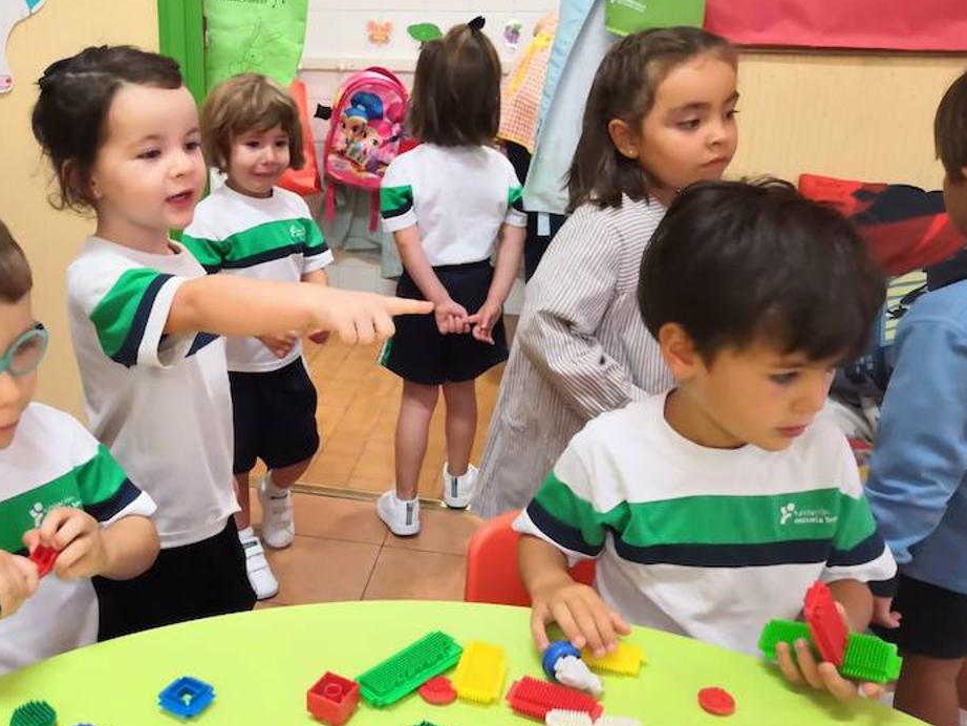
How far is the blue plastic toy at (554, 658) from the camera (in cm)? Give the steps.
Edges: (544, 672), (572, 644)
Physical size ≈ 3.7 cm
Size in pixels = √((572 - 544)² + (672 - 644)²) = 40 px
Focal length ≈ 930 px
Depth = focal length · physical size / size in pixels = 930 · 3.7 / 40 = 86.0 cm
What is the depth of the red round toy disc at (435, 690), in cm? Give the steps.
Edges: (418, 691), (456, 692)
Physical size ≈ 3.4 cm
Size in pixels = √((456 - 418)² + (692 - 691)²) = 38 px
Depth = focal length · physical size / size in pixels = 930 · 3.4 / 38 = 83.2 cm
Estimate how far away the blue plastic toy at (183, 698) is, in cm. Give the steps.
Edges: (158, 697), (215, 697)
Physical size ≈ 5.0 cm
Size in pixels = 215 - 158 = 57 px
Depth = focal length · physical size / size in pixels = 930 · 5.0 / 57 = 81.6 cm
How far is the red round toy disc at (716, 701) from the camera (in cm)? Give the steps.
Edges: (697, 701), (735, 701)
Physical size ≈ 3.4 cm
Size in pixels = 735 - 697 = 38 px
Depth = focal length · physical size / size in pixels = 930 · 3.4 / 38 = 83.2 cm
